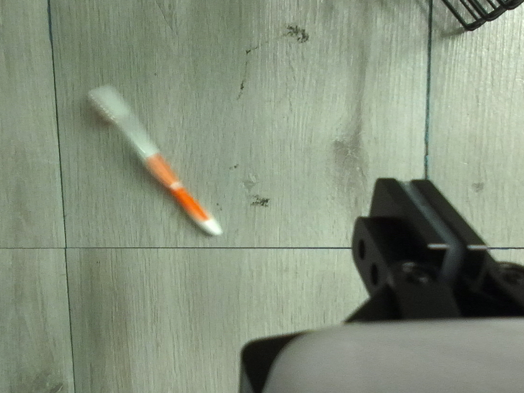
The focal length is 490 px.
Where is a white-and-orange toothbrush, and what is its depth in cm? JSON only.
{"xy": [107, 100], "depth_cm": 41.6}
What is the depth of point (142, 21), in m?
0.403
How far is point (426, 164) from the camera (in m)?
0.390
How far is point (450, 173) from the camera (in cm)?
38.9
